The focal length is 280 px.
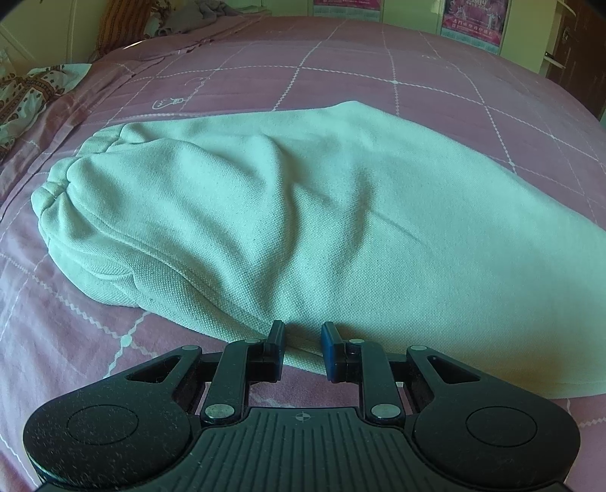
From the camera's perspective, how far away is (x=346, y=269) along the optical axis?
17.1 cm

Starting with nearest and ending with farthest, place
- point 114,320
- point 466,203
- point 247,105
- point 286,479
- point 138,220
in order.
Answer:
point 286,479, point 114,320, point 138,220, point 466,203, point 247,105

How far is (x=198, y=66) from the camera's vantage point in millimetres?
417

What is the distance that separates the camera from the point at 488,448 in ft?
0.137

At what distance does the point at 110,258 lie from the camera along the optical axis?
147 millimetres

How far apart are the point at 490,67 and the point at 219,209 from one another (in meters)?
0.907

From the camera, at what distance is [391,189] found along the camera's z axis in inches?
8.37

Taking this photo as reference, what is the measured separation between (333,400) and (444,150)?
0.238 m

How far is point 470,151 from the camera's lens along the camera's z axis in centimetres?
23.0

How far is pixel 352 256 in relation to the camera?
6.90 inches

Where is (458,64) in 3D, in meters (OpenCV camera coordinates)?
(0.373, -0.481, 0.480)

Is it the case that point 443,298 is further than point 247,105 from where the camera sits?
No

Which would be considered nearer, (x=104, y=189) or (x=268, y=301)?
(x=268, y=301)

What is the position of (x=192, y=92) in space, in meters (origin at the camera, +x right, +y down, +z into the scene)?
(-0.171, -0.264, 0.356)

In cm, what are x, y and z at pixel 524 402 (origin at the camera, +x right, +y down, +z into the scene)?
(6.0, 3.7, 5.2)

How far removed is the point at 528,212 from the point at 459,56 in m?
0.716

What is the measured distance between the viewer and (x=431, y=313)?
157mm

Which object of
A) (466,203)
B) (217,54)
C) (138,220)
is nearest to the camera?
(138,220)

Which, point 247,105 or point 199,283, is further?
point 247,105

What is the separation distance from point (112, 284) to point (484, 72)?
81.6 centimetres

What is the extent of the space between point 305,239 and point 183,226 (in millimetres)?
84

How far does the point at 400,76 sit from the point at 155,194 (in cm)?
40.1

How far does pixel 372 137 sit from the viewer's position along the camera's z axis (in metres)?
0.249
